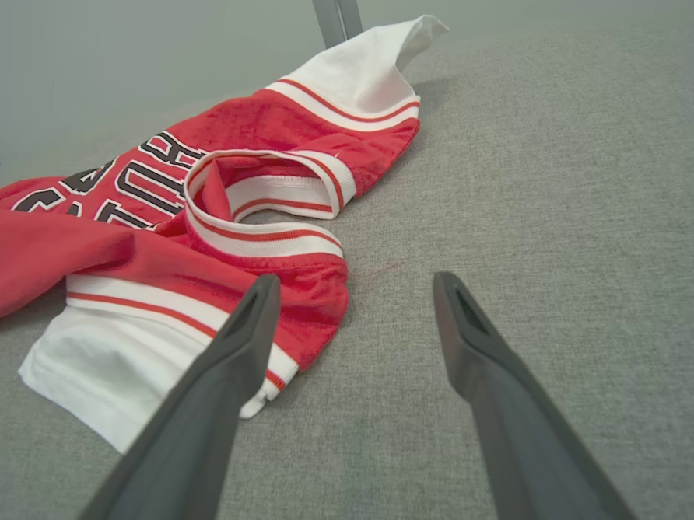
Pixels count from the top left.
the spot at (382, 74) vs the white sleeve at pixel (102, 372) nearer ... The white sleeve at pixel (102, 372).
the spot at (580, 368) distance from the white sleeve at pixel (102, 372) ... 21 cm.
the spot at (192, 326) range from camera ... 18 cm.
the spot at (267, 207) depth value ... 23 cm.
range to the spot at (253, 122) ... 25 cm.
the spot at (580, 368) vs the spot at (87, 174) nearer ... The spot at (580, 368).
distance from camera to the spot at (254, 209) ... 23 cm.
